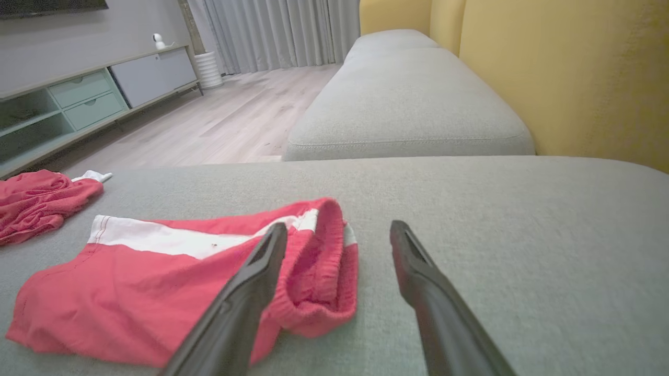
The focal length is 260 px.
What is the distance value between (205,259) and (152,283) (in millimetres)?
44

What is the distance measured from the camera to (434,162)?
15.00 inches

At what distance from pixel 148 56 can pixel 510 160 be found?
278.0 cm

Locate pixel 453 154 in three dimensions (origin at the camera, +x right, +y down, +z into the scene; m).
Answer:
(0.239, -0.111, 0.518)

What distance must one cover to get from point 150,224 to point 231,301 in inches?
11.35

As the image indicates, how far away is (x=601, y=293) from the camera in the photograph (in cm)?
18.6

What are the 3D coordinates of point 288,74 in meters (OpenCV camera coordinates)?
(-0.561, -1.618, 3.085)

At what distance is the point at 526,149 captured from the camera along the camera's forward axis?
0.510 m

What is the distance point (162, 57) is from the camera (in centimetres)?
223.3

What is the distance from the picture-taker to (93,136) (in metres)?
2.036

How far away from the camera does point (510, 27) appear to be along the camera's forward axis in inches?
27.21

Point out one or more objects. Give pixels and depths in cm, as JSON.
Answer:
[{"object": "yellow backrest", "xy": [569, 68], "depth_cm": 45.3}, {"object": "shorts", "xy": [172, 277], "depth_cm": 20.4}]

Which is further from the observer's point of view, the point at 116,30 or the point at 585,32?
the point at 116,30

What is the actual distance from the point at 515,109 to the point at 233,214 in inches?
28.55

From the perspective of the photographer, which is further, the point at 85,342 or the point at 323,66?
the point at 323,66

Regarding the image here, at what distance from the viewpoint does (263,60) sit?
346.8cm

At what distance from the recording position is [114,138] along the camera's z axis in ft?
6.480
